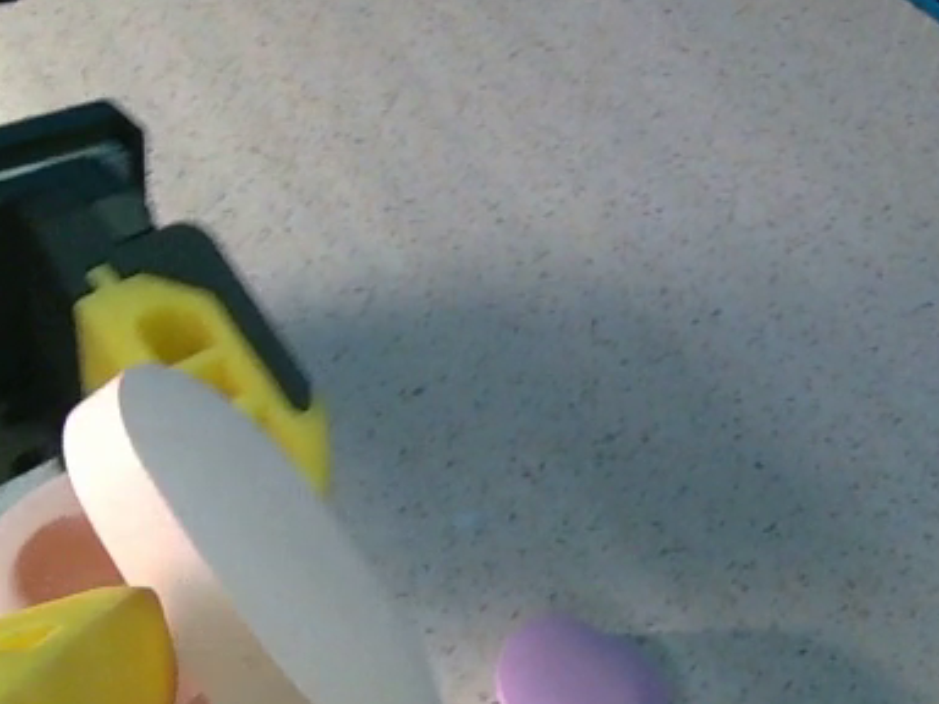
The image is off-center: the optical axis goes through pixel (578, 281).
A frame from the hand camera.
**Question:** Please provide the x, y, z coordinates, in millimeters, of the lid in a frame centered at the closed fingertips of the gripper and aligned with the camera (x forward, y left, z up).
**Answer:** (7, 36, 2)

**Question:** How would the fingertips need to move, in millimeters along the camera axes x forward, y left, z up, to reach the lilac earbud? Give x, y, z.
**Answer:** (224, 1, -100)

